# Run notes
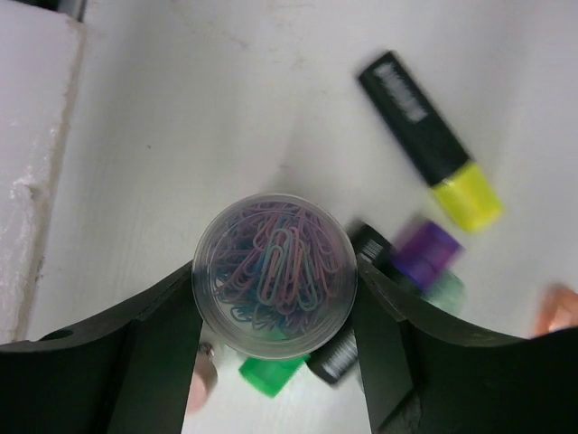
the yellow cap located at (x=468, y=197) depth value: 7.3 inches
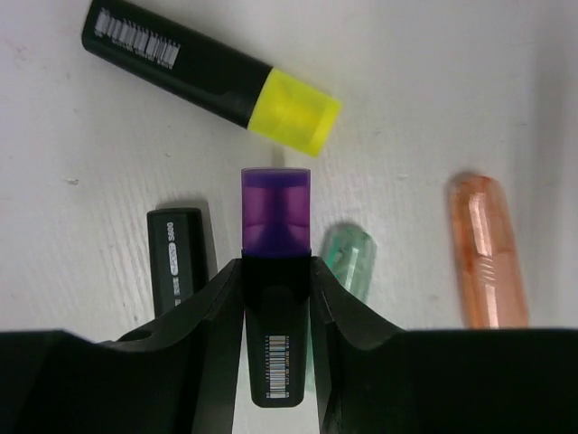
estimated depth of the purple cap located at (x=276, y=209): 4.8 inches
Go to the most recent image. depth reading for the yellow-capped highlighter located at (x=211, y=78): 5.5 inches
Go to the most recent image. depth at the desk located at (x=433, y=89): 6.2 inches
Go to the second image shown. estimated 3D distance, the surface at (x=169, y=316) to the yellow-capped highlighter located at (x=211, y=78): 3.7 inches
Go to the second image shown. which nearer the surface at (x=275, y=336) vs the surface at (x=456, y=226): the surface at (x=275, y=336)
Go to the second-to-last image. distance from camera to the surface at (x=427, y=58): 7.5 inches
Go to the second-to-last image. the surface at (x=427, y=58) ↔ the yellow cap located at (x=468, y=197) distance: 3.1 inches
